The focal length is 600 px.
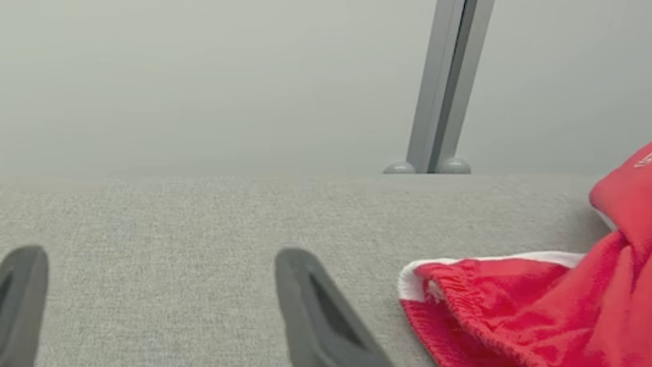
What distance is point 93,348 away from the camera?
0.825 ft

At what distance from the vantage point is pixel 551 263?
0.31 metres

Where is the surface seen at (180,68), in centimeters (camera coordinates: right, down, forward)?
(-16.8, -13.4, 69.3)

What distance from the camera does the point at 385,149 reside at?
781mm

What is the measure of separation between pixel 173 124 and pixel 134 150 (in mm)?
61

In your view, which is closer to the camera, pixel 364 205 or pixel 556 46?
pixel 364 205

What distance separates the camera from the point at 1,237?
329 mm

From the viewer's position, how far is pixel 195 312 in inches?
11.05

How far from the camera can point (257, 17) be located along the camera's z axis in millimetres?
681

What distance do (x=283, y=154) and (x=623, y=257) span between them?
51.4 centimetres

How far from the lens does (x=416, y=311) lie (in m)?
0.28

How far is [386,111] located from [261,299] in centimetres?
49.1

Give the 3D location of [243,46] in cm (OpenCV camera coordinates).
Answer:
(-9.4, -15.5, 69.4)

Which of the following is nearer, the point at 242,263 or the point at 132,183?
the point at 242,263

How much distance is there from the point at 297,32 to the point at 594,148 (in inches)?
15.90

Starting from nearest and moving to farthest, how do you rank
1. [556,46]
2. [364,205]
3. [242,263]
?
[242,263] < [364,205] < [556,46]

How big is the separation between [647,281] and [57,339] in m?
0.25

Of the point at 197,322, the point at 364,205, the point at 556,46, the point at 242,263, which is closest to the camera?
the point at 197,322

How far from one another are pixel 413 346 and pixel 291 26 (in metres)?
0.49

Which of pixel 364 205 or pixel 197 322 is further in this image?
pixel 364 205

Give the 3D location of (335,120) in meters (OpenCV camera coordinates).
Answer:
(0.008, -0.075, 0.751)

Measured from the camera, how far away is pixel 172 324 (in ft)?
0.89

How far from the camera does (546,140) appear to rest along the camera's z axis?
827 millimetres
